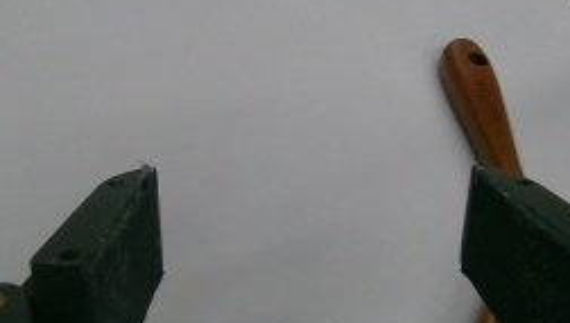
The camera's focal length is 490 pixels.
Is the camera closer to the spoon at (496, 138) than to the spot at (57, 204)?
no

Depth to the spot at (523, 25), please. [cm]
~27.9 centimetres

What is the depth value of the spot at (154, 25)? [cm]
~23.1 centimetres

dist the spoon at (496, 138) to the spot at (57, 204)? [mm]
~172 millimetres

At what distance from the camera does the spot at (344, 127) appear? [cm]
~21.0 centimetres

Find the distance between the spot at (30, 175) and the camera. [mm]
~171 millimetres

